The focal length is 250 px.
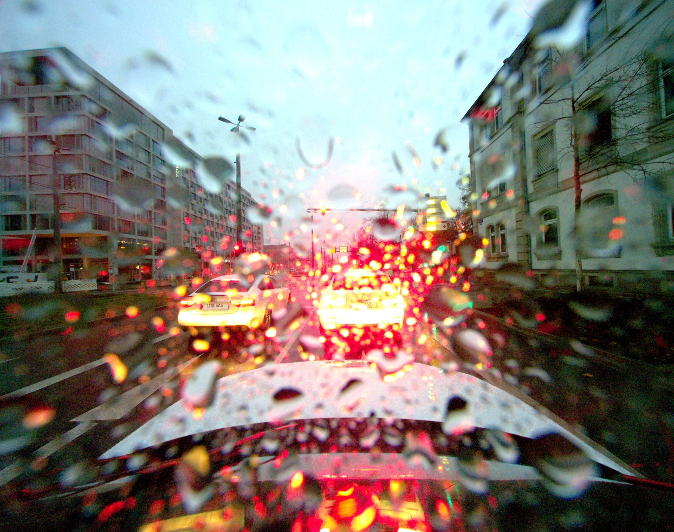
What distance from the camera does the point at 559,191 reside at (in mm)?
11236

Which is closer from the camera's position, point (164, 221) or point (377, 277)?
point (377, 277)

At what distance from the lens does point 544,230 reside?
12425 millimetres

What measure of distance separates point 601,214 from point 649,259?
91.7 inches

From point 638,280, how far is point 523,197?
6.34 m

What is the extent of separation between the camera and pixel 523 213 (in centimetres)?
1322

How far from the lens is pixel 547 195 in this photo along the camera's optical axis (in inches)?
469

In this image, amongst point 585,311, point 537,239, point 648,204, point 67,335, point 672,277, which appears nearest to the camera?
point 585,311

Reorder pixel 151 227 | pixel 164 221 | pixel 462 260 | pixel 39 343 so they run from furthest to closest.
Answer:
pixel 164 221, pixel 151 227, pixel 462 260, pixel 39 343

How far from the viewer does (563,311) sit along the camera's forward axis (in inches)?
217

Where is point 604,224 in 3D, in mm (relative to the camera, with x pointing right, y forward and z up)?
(10143, 9740, 1545)

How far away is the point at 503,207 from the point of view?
1495 cm

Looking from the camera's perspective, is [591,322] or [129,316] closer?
[591,322]

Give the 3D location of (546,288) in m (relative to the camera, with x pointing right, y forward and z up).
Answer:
(9.74, 11.96, -1.13)

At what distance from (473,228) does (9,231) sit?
2581 inches

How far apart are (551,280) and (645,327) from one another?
892cm

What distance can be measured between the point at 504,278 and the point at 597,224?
572 cm

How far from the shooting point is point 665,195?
302 inches

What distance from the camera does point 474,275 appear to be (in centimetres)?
1552

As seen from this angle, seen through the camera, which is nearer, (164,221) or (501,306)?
(501,306)

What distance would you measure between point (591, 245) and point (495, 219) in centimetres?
609

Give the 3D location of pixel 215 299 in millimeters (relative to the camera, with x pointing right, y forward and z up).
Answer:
(-2611, 5228, -719)

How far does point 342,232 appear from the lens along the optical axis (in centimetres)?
6913
